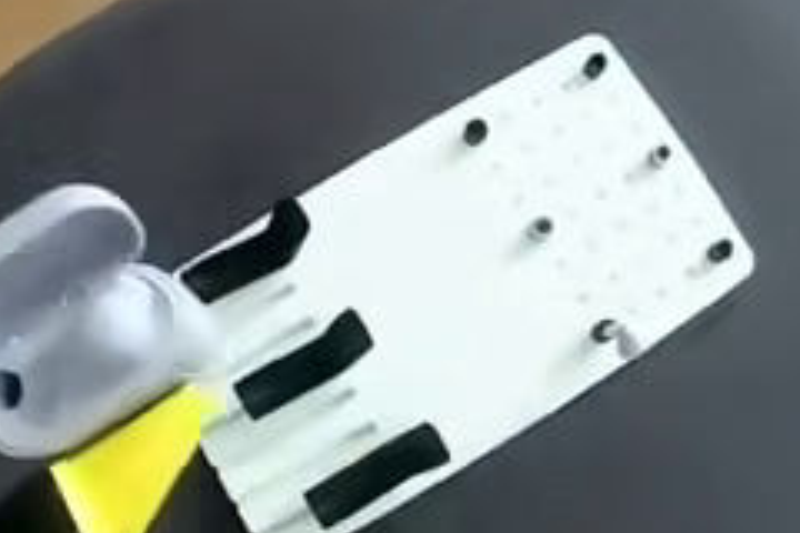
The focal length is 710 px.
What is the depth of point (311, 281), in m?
0.349
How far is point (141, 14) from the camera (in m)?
0.379
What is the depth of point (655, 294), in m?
0.335
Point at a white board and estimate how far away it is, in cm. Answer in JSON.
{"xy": [478, 301], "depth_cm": 34.2}
